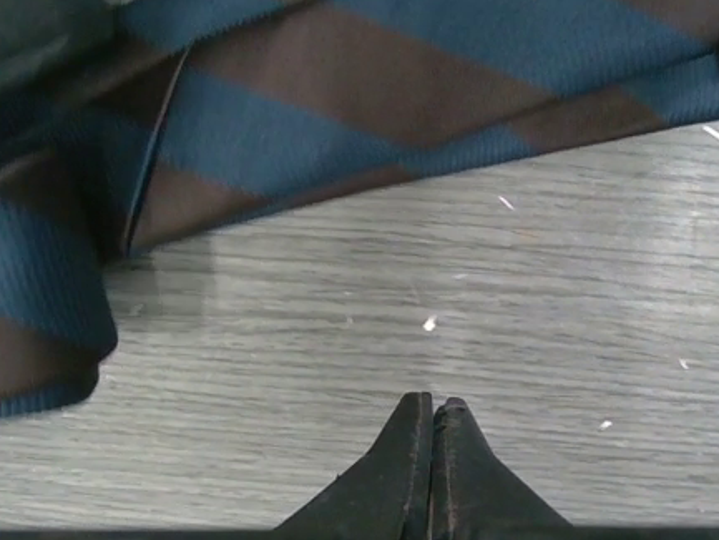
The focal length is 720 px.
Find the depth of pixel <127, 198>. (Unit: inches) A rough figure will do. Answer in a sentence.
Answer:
From the look of it, pixel <127, 198> is 7 in from the camera.
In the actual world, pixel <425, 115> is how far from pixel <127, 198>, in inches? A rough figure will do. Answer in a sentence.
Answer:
Measured in 3D, the distance from pixel <425, 115> to pixel <127, 198> is 3 in.
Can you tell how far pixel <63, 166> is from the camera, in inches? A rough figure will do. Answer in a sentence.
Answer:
From the look of it, pixel <63, 166> is 6 in from the camera.
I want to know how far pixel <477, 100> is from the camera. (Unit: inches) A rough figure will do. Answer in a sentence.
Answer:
The distance from the camera to pixel <477, 100> is 6 in.
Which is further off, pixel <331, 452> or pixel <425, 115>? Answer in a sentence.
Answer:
For pixel <331, 452> versus pixel <425, 115>, the deeper object is pixel <331, 452>.
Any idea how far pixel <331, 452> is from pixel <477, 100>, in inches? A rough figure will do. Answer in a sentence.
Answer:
A string stretched from pixel <331, 452> to pixel <477, 100> would measure 4 in.
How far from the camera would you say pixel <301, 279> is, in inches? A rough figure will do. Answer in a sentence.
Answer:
Pixel <301, 279> has a depth from the camera of 7 in.
